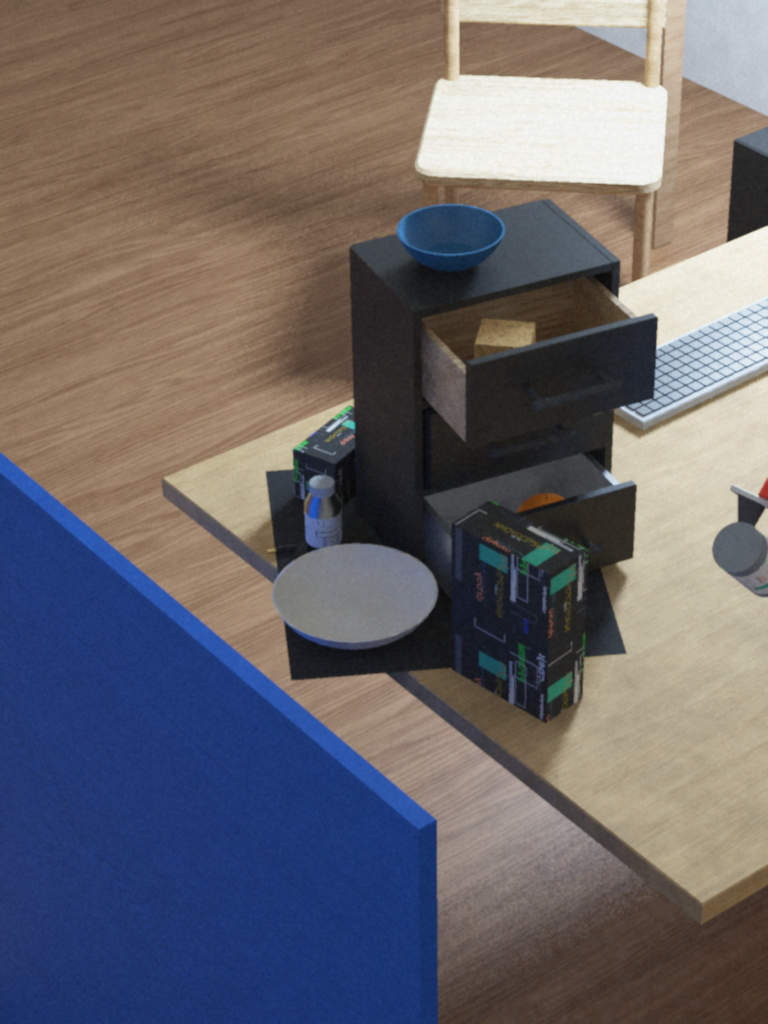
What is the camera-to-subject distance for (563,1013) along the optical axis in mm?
3307

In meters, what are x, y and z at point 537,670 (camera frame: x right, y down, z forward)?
(0.168, 0.173, 2.683)

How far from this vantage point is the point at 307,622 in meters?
2.862

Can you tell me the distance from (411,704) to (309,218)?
1.648m

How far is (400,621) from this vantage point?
2.864 metres

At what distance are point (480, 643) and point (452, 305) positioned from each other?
0.379 meters

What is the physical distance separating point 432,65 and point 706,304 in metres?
2.506

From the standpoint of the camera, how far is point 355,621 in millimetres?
2867

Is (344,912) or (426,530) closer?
(344,912)

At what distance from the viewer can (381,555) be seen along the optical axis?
2.925 metres

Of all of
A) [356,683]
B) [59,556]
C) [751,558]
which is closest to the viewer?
[751,558]

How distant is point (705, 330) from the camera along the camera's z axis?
11.086 ft

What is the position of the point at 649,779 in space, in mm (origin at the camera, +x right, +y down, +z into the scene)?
(285, 287, 2634)

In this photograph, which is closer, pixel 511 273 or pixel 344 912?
pixel 344 912

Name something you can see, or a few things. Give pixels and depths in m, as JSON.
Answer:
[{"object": "bowl", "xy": [354, 595], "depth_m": 2.909}]

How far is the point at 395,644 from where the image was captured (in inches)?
111.65

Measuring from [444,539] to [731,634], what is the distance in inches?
13.78

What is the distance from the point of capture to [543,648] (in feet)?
8.723
